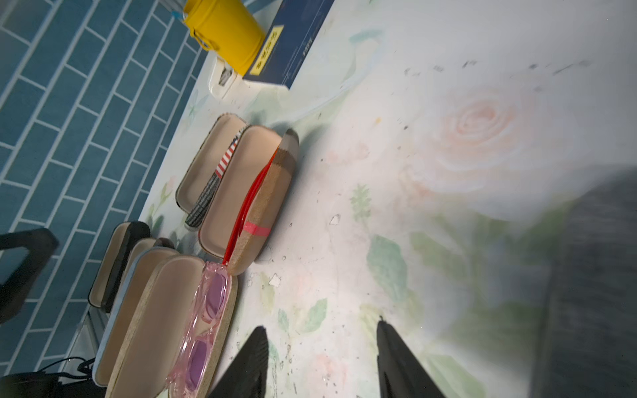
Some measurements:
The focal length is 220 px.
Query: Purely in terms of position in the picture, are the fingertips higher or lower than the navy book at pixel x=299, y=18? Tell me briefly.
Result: The fingertips are lower in the picture.
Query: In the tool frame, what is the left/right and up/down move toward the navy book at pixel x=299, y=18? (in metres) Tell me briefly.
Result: Go 0.035 metres left and 0.178 metres up.
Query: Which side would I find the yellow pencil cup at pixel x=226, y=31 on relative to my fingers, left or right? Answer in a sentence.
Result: For alignment with the yellow pencil cup at pixel x=226, y=31, the direction of travel is left.
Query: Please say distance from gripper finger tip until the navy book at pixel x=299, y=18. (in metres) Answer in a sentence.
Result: The navy book at pixel x=299, y=18 is located 0.434 metres from the end effector's fingertips.
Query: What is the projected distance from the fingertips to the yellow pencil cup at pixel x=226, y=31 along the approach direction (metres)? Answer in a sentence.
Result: The approach-axis offset between the TCP and the yellow pencil cup at pixel x=226, y=31 is 0.388 metres.
